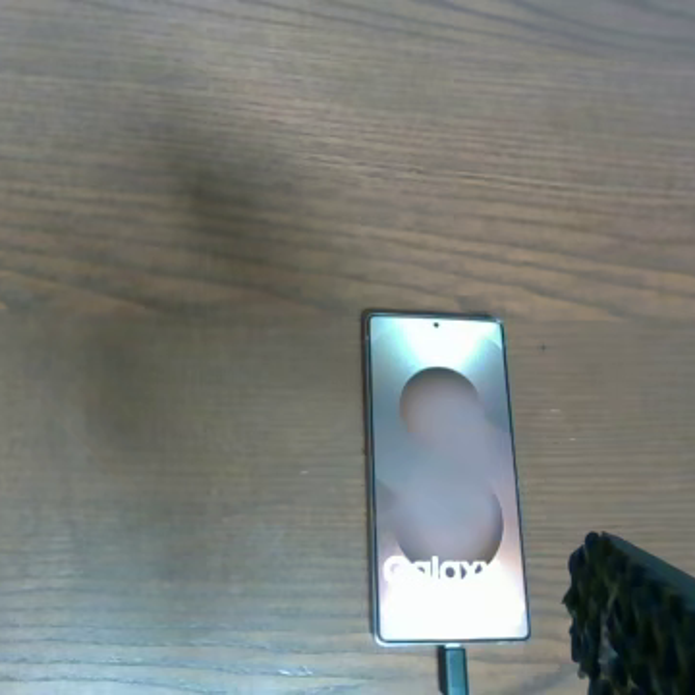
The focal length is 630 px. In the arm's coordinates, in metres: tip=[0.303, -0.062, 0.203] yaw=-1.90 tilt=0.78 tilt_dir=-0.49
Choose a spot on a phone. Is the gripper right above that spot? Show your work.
Phone: pixel (443, 464)
Where the gripper would land: (195, 557)
Offset right in the picture ~ 0.122 m
Offset up in the picture ~ 0.046 m
Picture right, in the arm's axes = (cos(yaw), sin(yaw)) = (cos(-1.90), sin(-1.90)) = (-0.323, -0.946)
Picture up, in the arm's axes = (-sin(yaw), cos(yaw)) = (0.946, -0.323)
Move = offset right * picture right + offset up * picture up = 0.122 * (-0.323, -0.946) + 0.046 * (0.946, -0.323) = (0.004, -0.130) m
Target = tip + move = (0.303, -0.062) + (0.004, -0.130) = (0.307, -0.192) m
Distance to move = sqrt(0.004**2 + (-0.130)**2) = 0.130 m
Lined up (within 0.02 m)? 0.130 >= 0.02, so no
